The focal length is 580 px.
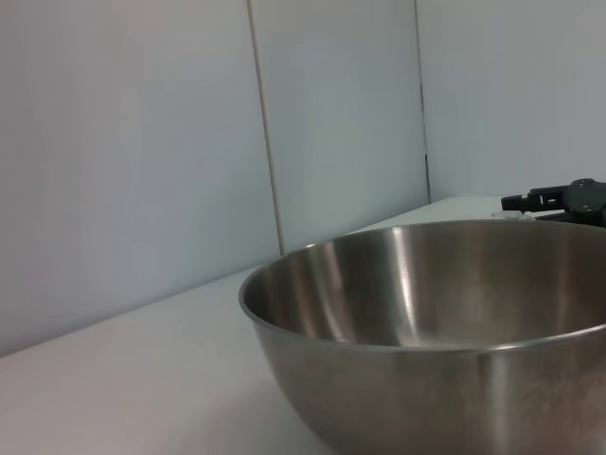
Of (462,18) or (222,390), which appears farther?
(462,18)

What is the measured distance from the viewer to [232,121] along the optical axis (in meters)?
0.703

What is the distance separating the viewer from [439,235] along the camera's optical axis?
414mm

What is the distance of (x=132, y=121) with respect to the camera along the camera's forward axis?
0.610m

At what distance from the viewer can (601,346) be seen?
218mm

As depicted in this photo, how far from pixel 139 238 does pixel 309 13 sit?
0.385 m

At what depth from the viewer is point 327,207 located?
0.840m

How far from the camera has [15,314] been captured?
546 mm

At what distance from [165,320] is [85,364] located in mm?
98

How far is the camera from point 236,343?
483 mm

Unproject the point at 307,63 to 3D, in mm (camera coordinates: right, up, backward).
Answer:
(14, 225, -784)

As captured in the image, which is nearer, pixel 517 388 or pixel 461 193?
pixel 517 388

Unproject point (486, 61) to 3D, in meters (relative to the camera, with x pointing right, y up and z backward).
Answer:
(0.293, 0.261, -0.901)

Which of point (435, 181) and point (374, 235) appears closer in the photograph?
point (374, 235)

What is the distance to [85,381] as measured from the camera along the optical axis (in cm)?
45.0

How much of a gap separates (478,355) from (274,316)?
156mm

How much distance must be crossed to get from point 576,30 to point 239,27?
18.34 inches

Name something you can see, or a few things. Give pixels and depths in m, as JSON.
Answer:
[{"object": "bowl", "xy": [426, 323], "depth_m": 0.406}]
